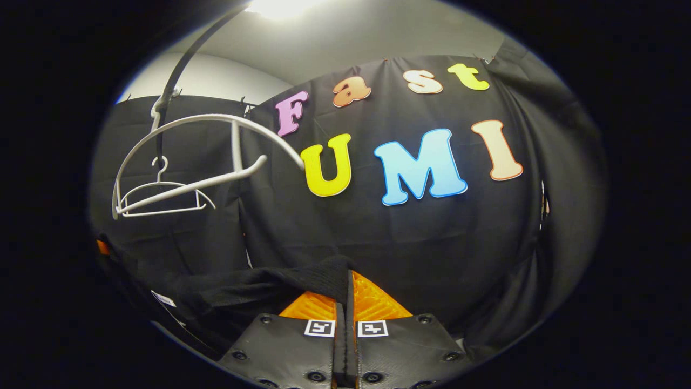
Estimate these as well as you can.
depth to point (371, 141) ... 75.5cm
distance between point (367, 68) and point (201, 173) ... 141.5cm
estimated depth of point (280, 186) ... 93.0cm
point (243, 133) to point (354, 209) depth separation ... 33.4cm
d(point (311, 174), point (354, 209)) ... 31.2cm
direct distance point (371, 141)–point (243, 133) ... 100.5cm
